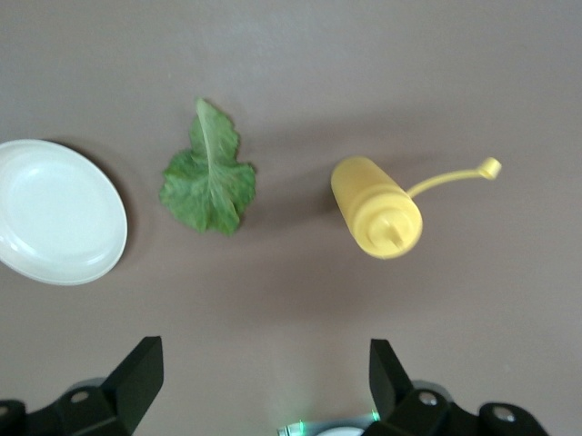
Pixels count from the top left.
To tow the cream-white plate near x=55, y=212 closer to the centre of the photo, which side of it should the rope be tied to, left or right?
right
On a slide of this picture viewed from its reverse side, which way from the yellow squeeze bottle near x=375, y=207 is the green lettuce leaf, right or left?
right
